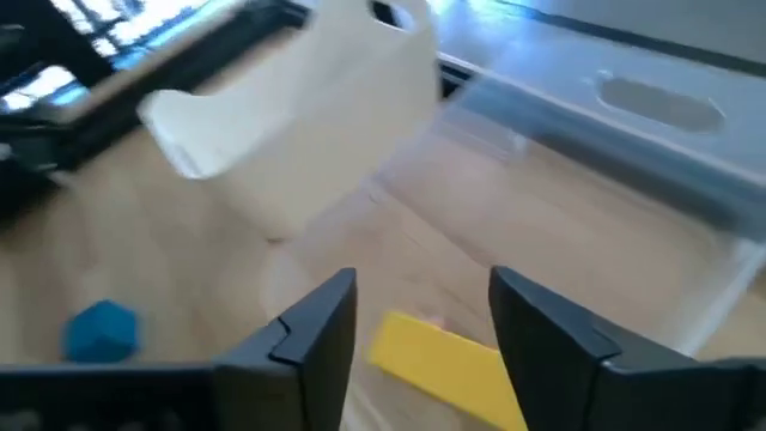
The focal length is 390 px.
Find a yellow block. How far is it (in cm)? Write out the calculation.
Location: (453, 366)
Endpoints: (443, 399), (470, 342)
Span in the image = sqrt((470 - 443)^2 + (399 - 342)^2) = 63 px
True span: about 2.9 cm
Depth = focal length * true span / span in the image = 390 * 2.9 / 63 = 18.0 cm
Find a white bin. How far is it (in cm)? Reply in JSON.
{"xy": [283, 138], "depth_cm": 22.7}
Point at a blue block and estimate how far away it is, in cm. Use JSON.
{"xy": [102, 329], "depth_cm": 24.5}
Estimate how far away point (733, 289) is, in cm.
18.3
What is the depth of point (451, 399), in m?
0.18
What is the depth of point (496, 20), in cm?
37.4
